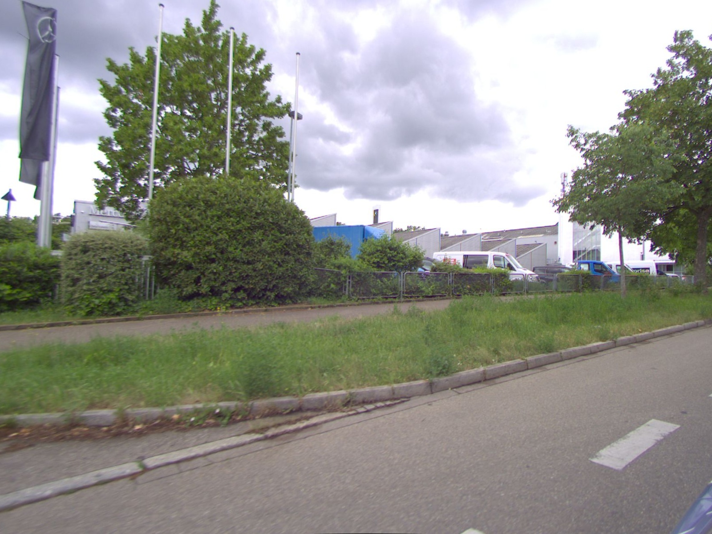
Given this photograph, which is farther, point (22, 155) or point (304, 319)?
point (22, 155)

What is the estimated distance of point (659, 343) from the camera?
27.5 feet

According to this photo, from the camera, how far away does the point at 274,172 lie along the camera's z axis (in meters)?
19.5

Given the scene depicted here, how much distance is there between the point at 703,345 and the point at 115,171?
20.0 metres

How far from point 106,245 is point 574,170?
43.6ft

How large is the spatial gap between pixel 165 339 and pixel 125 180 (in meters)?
14.8

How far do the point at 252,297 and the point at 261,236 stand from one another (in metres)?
1.53

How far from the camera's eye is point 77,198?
3227 cm

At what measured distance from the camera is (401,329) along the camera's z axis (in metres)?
7.50

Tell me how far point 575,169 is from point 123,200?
16949 mm

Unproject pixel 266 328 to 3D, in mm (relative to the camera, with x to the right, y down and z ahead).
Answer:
(-1462, 970, 7332)

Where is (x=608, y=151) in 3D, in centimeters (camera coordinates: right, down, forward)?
(774, -342, 1327)

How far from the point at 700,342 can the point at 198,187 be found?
11.4m

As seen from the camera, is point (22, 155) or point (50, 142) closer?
point (22, 155)

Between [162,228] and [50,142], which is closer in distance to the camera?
[162,228]

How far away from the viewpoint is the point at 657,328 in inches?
378

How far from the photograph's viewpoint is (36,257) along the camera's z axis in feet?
32.0

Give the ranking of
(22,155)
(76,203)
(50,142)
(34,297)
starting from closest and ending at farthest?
(34,297)
(22,155)
(50,142)
(76,203)

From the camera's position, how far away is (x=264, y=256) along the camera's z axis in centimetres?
1123

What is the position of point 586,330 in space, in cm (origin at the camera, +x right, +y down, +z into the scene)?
(450, 120, 850)

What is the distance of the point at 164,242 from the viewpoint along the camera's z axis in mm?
10475

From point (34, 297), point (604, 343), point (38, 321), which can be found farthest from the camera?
point (34, 297)

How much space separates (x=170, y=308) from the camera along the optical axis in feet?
32.9
